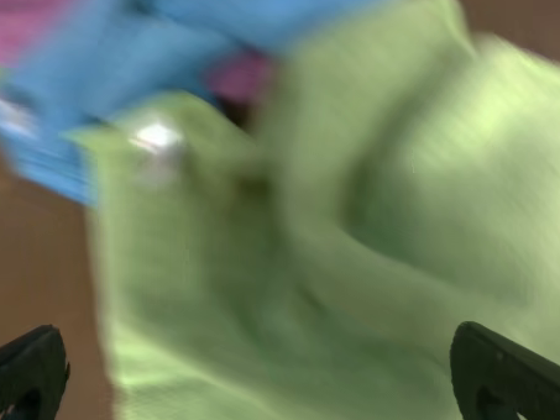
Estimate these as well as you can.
Q1. distance camera pixel (197, 410)
Roughly is fine.
A1. Around 0.18 m.

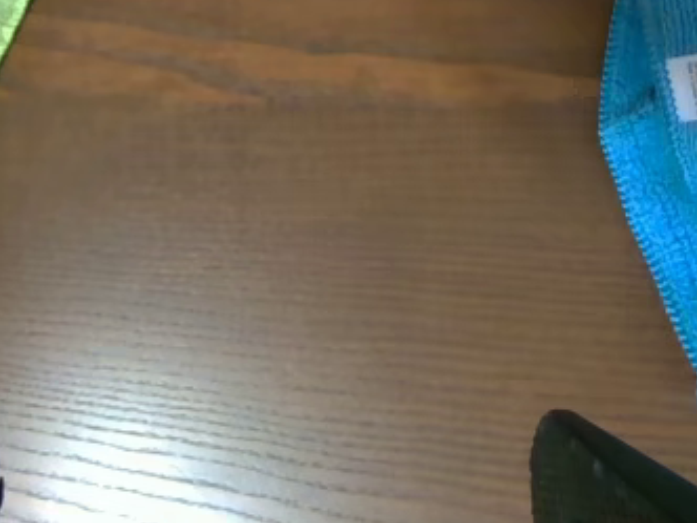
Q2. distance camera pixel (651, 387)
Roughly is fine.
A2. Around 0.26 m.

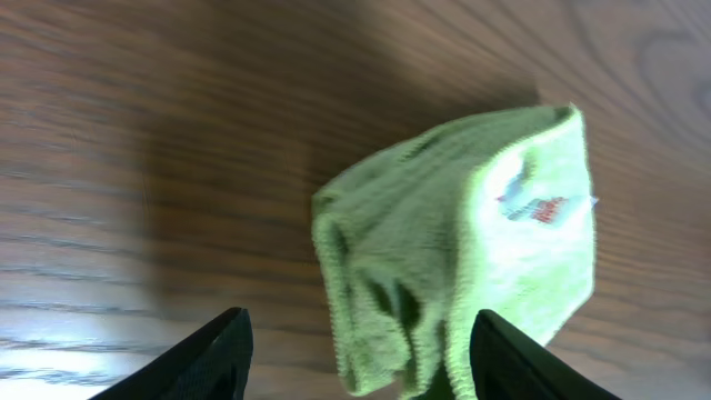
Q3. distance camera pixel (152, 170)
Roughly is fine.
A3. Around 0.12 m.

